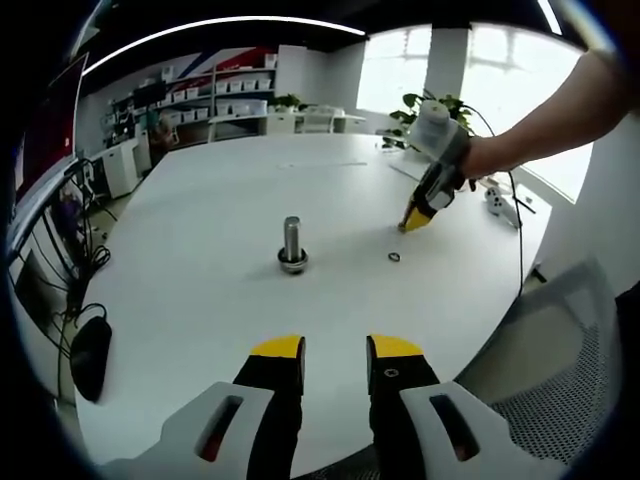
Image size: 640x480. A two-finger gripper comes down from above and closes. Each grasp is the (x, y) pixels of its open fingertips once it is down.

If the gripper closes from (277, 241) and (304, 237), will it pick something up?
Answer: Yes

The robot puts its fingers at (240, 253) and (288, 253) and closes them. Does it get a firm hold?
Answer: No

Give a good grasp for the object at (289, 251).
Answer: [[277, 243], [307, 243]]

